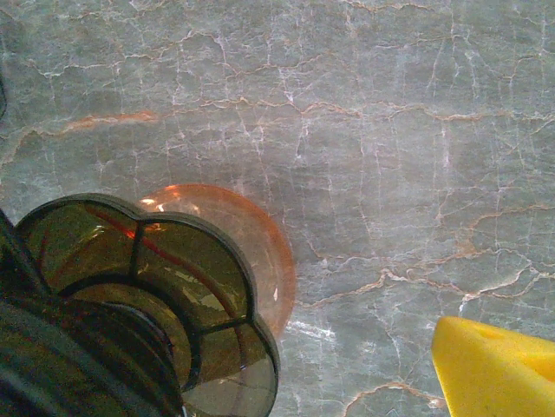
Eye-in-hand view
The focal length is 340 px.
Let me check the distance from point (220, 136) to point (423, 211). In centimetres, please. Leave out the unit.
11.8
Depth reading at point (135, 45)? In centimetres, please. Leave out the unit.
18.2
What distance is point (496, 97) from the camera at? In centimetres, please. Leave out the unit.
17.7
i need the depth for the dripper at (131, 296)
In centimetres, please. Leave out the unit.
10.2
How far does the camera sit from point (77, 143)? In centimetres, please. Leave out the unit.
18.9
Point (220, 136) is less than 10 cm from camera, true? Answer yes or no.
no
Is it point (423, 211) or point (104, 292) that's closer to the camera?
point (104, 292)
camera to point (205, 75) distance pls
In centimetres, please. Leave out the unit.
18.2
